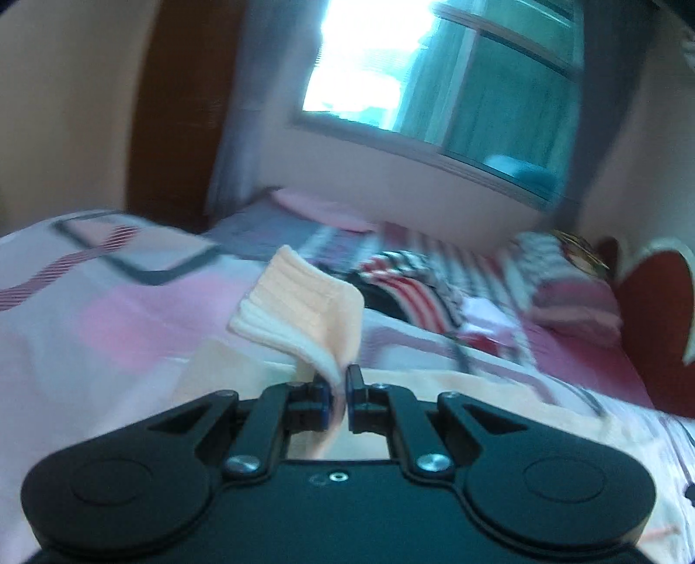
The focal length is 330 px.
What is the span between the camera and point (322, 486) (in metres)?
0.06

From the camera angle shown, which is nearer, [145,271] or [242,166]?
[145,271]

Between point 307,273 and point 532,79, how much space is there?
2.05 m

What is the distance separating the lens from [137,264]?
0.31 meters

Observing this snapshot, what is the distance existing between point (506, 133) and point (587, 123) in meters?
0.52

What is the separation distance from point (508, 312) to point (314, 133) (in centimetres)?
131.5

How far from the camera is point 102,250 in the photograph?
0.31 metres

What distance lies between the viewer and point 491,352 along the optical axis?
33.18 inches

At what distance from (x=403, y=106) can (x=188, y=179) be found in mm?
1359

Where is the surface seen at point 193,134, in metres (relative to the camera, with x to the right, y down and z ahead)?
(-0.879, -0.969, 1.634)

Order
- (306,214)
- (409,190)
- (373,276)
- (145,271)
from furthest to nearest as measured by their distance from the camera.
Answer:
(409,190), (306,214), (373,276), (145,271)

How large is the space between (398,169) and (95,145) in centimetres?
194.1

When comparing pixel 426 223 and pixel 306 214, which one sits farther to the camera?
pixel 426 223

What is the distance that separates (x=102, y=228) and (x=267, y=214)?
3.435 ft

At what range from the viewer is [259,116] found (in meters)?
1.51

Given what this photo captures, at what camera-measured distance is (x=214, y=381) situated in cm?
22.6

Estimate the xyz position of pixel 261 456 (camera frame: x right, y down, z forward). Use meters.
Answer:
(-0.017, 0.035, 0.063)

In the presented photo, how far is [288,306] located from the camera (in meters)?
0.15

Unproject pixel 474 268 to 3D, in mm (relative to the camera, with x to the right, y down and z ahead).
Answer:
(644, -129, 1448)

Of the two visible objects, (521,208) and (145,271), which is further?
(521,208)

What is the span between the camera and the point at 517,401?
0.956ft

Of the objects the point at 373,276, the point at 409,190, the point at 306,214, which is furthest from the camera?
the point at 409,190

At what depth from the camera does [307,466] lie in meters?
0.06
